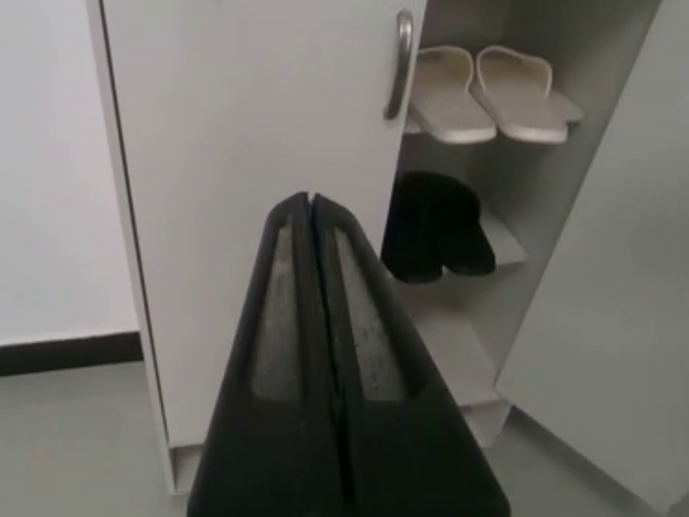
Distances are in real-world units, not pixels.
How far off is the spot at column 297, row 119 from the spot at column 154, row 353? 30.0 cm
quick q: the spot at column 297, row 119 farther from cam than the spot at column 2, row 314? no
Compute the depth of the spot at column 678, row 345 in camera coordinates. 69.4 cm
Could you estimate how far the spot at column 100, row 267 is from the camera? 88.6 cm
How far are the spot at column 2, row 314 and the spot at column 678, row 345 from each other? 91.2 cm
